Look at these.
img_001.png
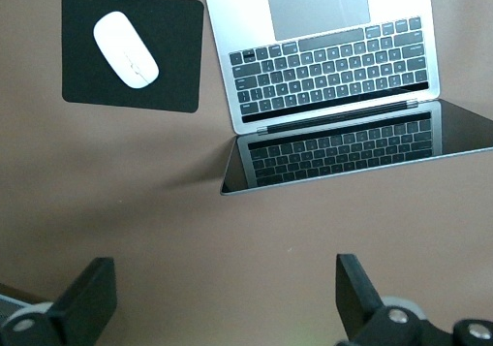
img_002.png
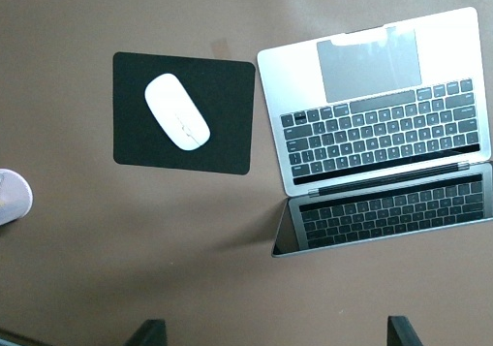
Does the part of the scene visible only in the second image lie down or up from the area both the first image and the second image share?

up

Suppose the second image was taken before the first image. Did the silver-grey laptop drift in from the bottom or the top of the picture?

the bottom

